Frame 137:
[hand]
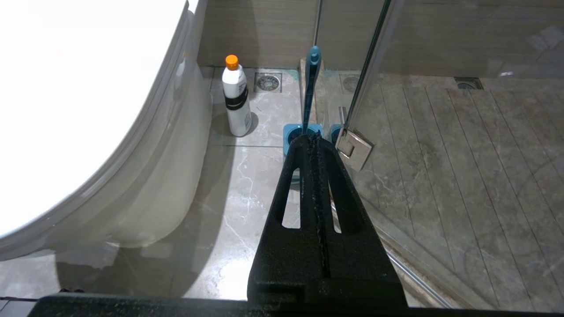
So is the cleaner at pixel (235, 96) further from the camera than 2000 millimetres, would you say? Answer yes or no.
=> No.
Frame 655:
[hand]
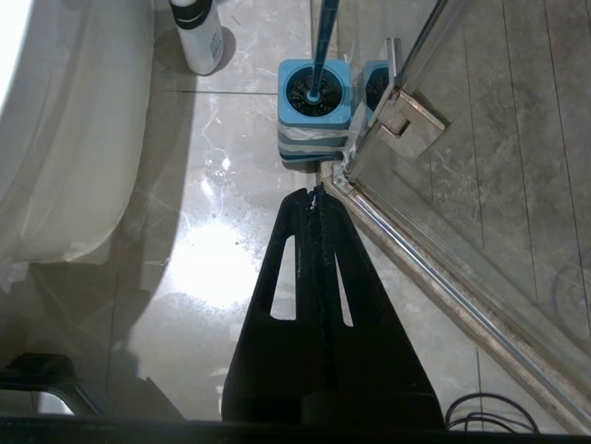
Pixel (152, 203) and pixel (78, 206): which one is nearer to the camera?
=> Pixel (78, 206).
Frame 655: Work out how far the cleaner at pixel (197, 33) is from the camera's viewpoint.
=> Approx. 555 millimetres.
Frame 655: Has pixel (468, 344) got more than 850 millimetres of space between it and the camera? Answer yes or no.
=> No.
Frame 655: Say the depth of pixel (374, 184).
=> Approx. 560 millimetres.
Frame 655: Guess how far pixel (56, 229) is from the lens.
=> Approx. 430 millimetres.
